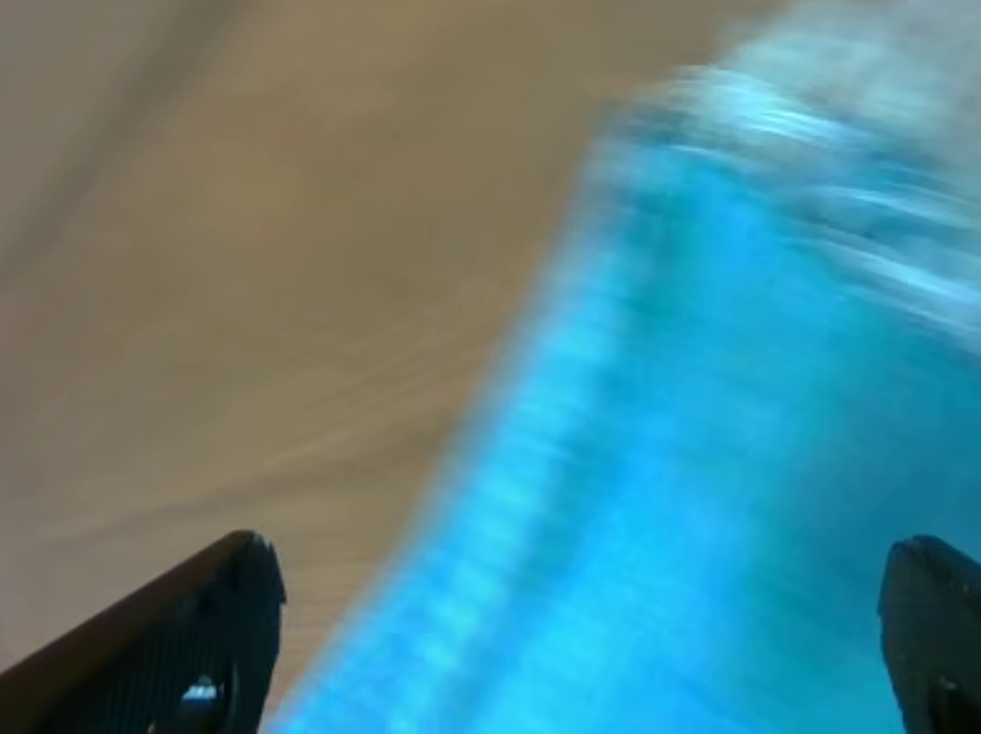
Would moving the gripper 29 mm in its pointing direction leave it still before the blue cloth at 733,428? Reply YES or NO.
Answer:
YES
Which direction and how far sideways to align the fingertips with the blue cloth at 733,428, in millimetres?
Answer:
right 30
